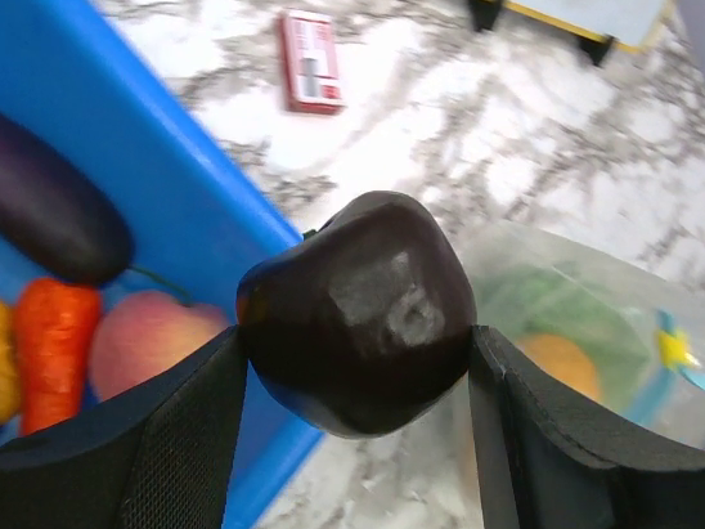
**Which one's further back, point x=396, y=515 or point x=694, y=16?**
Point x=694, y=16, by depth.

**Which object has the greater depth, point x=22, y=443 or point x=353, y=213?**
Point x=353, y=213, I'd say.

**Out of point x=544, y=492 and point x=495, y=404, which one is the farther away?**
Point x=495, y=404, by depth.

